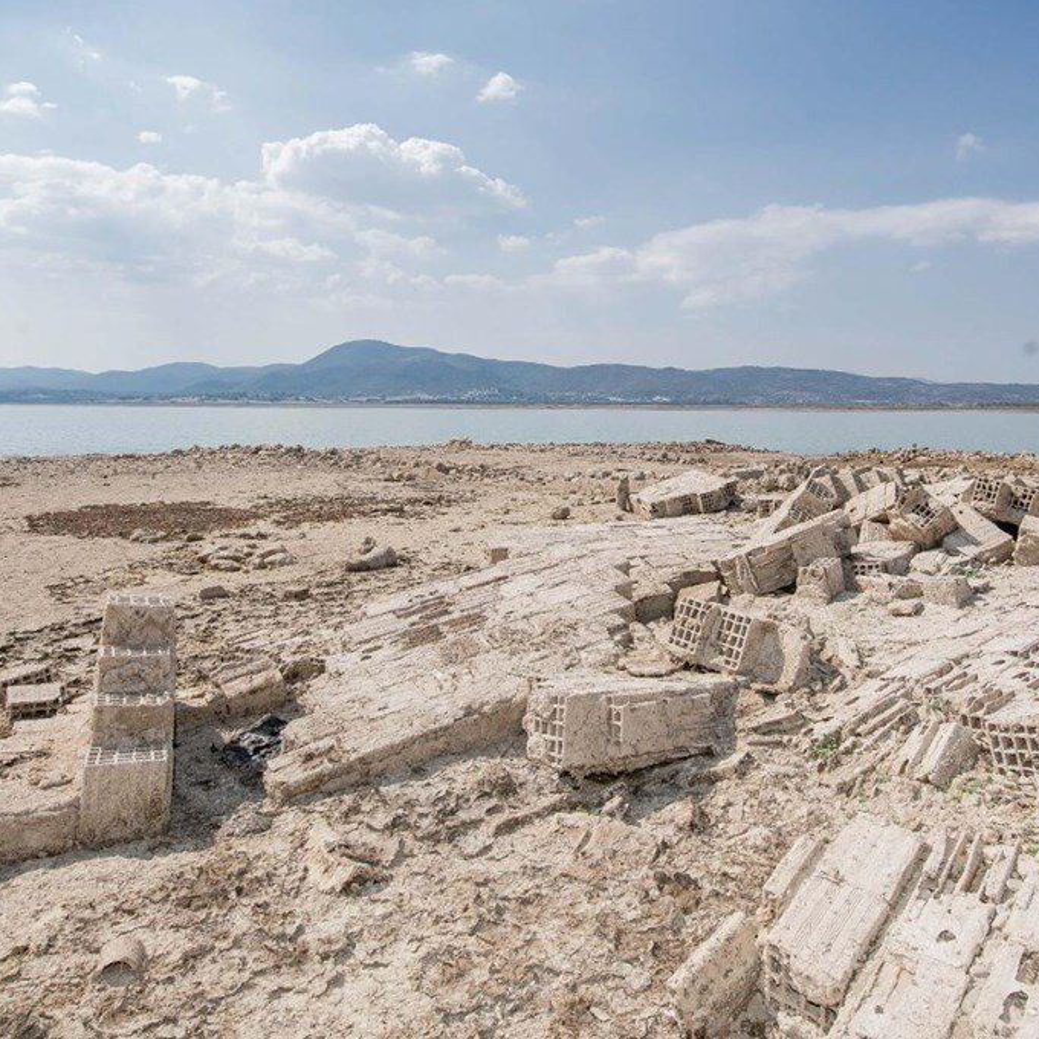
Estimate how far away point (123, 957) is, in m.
4.68
